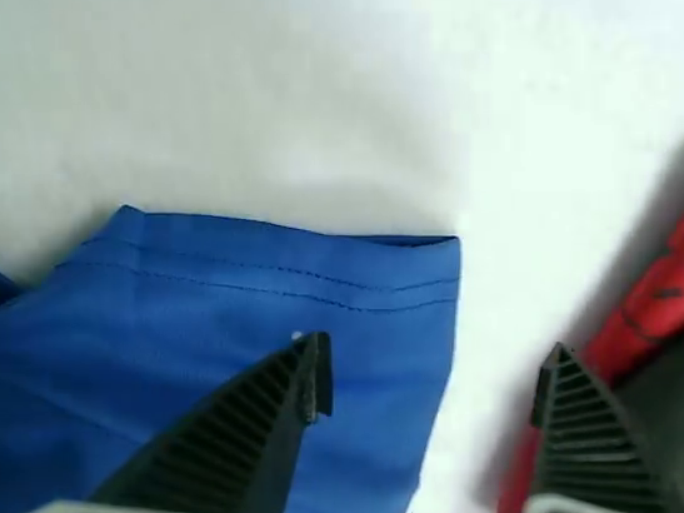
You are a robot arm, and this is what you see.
What's the depth to the spot at 195,355?
A. 8 cm
B. 17 cm
C. 37 cm

B.

Work out how far the blue shirt at 265,310 is from the camera's viewpoint.
A. 17 cm
B. 3 cm
C. 5 cm
D. 9 cm

A.

Taking depth into account, what's the distance between the spot at 425,53 and the blue shirt at 265,310?
A. 18 cm
B. 9 cm
C. 12 cm

B.

I need to know: is the spot at 530,172 nearer the camera than the spot at 196,457 is?
A. Yes
B. No

B.

Check whether the distance from the camera to the spot at 649,132 is below 7.1 cm.
A. No
B. Yes

A.

